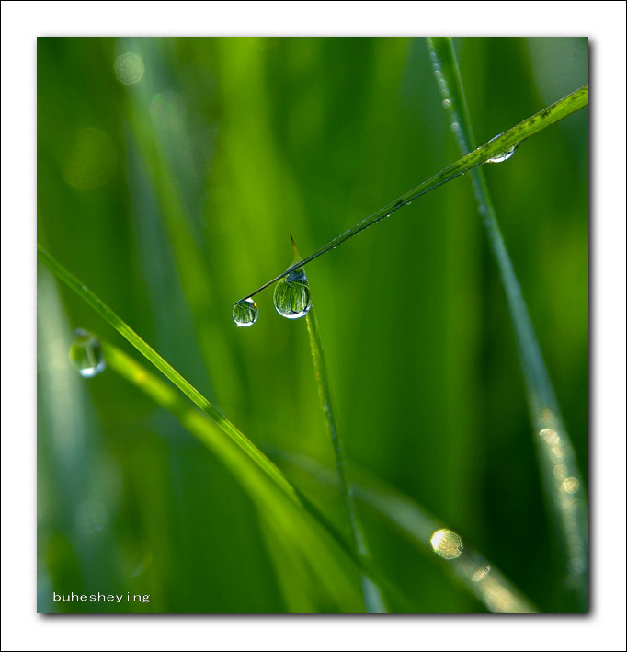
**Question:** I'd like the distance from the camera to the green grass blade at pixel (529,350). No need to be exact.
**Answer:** 101 mm

